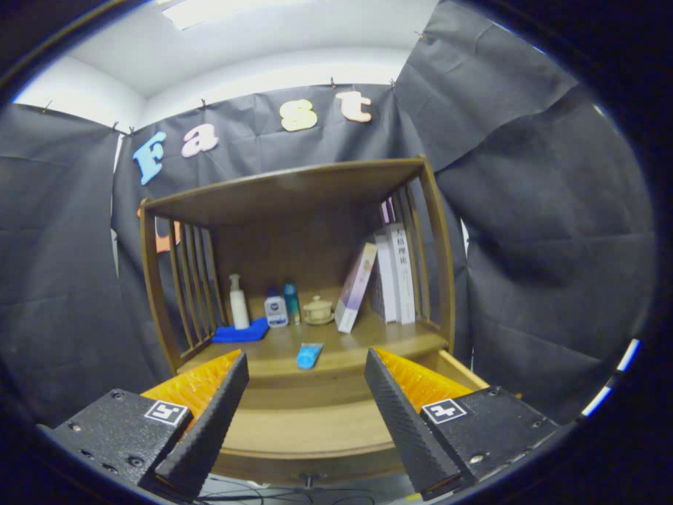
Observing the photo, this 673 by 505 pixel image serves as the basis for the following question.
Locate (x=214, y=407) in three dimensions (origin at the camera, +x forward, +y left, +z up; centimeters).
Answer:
(6.6, 4.7, -7.3)

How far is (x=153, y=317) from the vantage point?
319 mm

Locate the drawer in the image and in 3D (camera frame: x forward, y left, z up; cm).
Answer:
(310, 432), at (29.0, 3.2, -35.9)

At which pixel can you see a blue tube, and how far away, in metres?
(309,355), 0.386 metres

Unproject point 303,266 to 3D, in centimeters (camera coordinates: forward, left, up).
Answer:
(71.1, 9.8, -4.8)

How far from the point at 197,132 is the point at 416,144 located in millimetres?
1300

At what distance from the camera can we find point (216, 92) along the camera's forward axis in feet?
3.74

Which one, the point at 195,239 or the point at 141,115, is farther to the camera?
the point at 141,115

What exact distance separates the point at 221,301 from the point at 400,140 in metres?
1.32

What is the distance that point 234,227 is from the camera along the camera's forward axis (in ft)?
2.28

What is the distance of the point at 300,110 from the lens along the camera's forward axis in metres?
1.19

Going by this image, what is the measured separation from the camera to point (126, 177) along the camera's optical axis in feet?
2.96

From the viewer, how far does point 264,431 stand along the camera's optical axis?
286mm

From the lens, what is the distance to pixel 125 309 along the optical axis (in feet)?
2.65

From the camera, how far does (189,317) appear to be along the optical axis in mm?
471

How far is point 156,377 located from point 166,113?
200.1 centimetres

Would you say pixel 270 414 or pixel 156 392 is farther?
pixel 270 414

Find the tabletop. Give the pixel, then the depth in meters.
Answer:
[347, 344], 0.472 meters

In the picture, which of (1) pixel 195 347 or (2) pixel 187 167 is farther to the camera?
(2) pixel 187 167

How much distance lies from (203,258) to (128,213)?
0.82 meters
